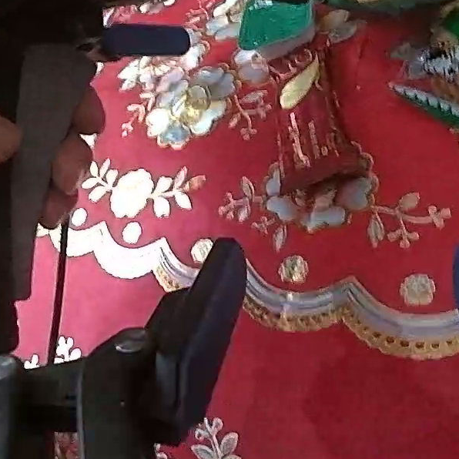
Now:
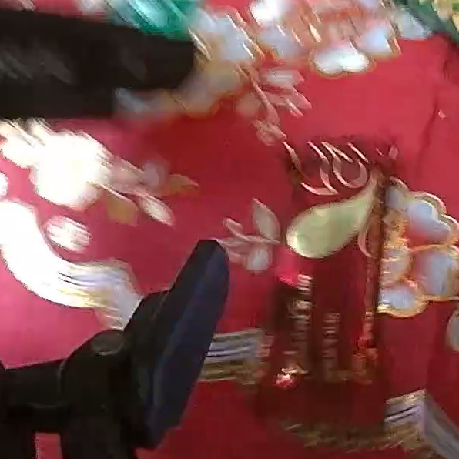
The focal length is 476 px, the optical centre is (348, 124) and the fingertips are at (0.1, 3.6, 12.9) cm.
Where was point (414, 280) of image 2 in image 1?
[342, 202]
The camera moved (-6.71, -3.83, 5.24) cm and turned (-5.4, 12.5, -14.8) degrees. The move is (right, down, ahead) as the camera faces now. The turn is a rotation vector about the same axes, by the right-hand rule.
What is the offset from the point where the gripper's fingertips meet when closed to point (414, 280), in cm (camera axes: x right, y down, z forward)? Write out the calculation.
In image 1: (342, 202)
Lens distortion: small
Corrected for the turn = (342, 202) rotated by (5.4, -12.5, 14.8) degrees = (223, 141)
Shift in x = 223 - 414 = -191 px
Pixels from centre = 223 - 348 = -125 px
Depth = (focal length × move right - pixels from centre × move ahead) / shift = (476 × (-6.71) - (-125) × 5.24) / (-191) = (-3193.96 - (-655)) / (-191) = -2538.96 / (-191) = 13.3 cm
Right of the camera ≈ 1.9 cm
Down from the camera ≈ 4.6 cm
Offset = (right, down, depth) - fingertips = (1.9, 4.6, 13.3) - (0.1, 3.6, 12.9) = (1.8, 1.0, 0.4) cm
Between the fingers? yes
